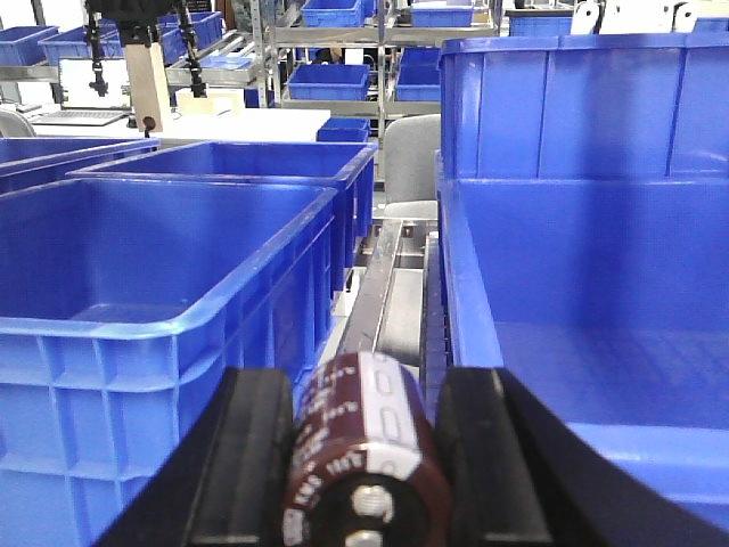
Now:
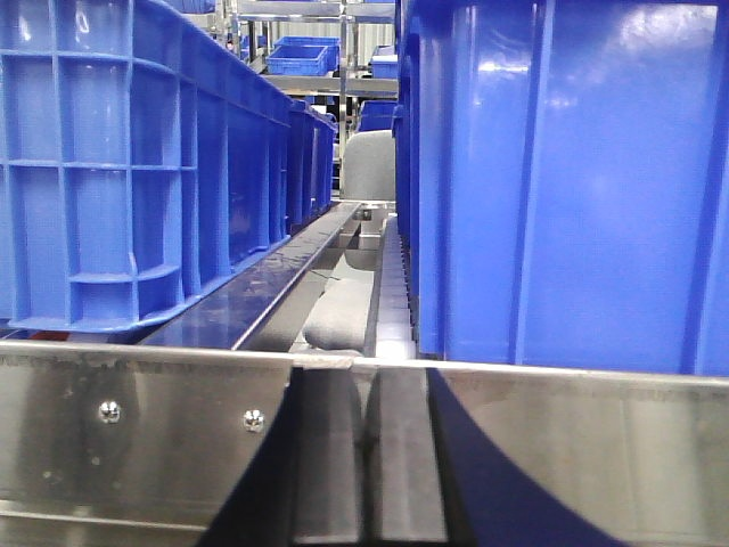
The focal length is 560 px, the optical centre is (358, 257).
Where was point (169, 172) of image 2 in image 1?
hidden
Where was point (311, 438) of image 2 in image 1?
on the gripper
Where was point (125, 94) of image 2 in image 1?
[173, 407]
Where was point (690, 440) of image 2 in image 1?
out of view
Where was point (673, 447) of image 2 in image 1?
out of view
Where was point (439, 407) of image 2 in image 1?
on the gripper
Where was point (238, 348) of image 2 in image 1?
out of view
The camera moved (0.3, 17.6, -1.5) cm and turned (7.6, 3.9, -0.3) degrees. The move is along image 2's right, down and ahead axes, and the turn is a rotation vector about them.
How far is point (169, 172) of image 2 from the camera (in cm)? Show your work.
In image 1: hidden, so can't triangulate
Depth by eye: about 29.5 cm
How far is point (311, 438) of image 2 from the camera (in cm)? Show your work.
In image 1: it moves with the camera, so can't triangulate
Depth by eye: about 8.9 cm
